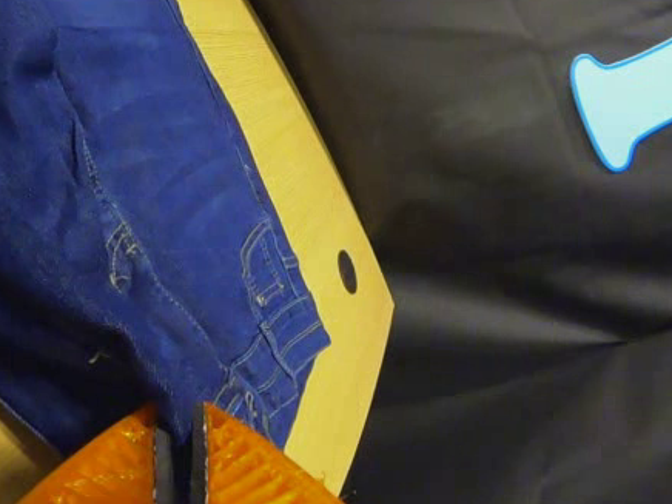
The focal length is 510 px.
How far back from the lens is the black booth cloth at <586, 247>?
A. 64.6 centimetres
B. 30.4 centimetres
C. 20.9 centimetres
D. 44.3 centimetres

A

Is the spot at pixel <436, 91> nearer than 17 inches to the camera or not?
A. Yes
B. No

B

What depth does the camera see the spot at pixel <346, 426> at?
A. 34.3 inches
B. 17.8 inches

B

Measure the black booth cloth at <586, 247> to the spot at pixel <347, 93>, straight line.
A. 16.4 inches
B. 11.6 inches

A

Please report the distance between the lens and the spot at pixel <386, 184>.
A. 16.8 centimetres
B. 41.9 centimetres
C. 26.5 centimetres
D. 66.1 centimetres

D

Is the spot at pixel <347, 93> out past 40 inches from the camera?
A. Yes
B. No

B

